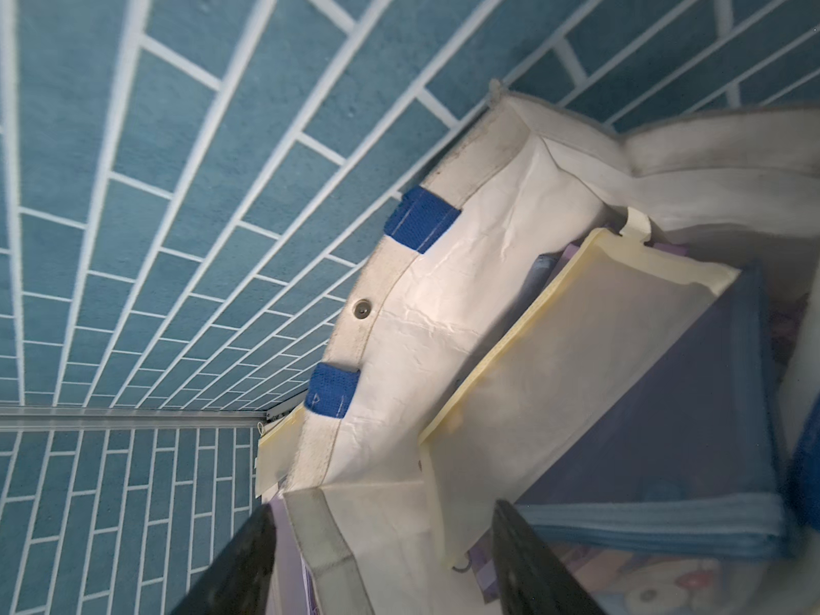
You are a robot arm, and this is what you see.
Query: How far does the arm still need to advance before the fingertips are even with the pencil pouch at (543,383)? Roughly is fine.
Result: Still 13 cm.
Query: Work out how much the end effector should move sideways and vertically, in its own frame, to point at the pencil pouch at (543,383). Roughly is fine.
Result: Move the gripper 12 cm to the right and 5 cm down.
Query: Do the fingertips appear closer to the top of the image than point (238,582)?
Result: Yes.
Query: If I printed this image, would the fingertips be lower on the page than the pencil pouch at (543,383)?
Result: Yes.
